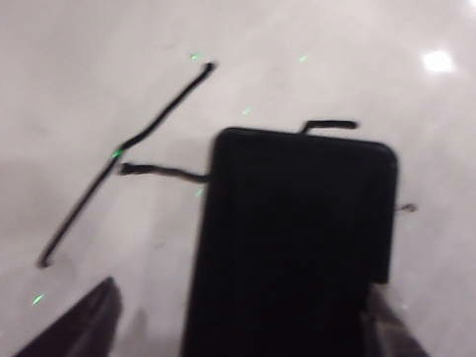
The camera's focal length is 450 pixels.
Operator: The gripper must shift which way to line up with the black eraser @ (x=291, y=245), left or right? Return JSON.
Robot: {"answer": "right"}
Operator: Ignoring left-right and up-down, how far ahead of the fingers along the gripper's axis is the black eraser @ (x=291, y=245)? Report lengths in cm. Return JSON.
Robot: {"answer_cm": 2.9}
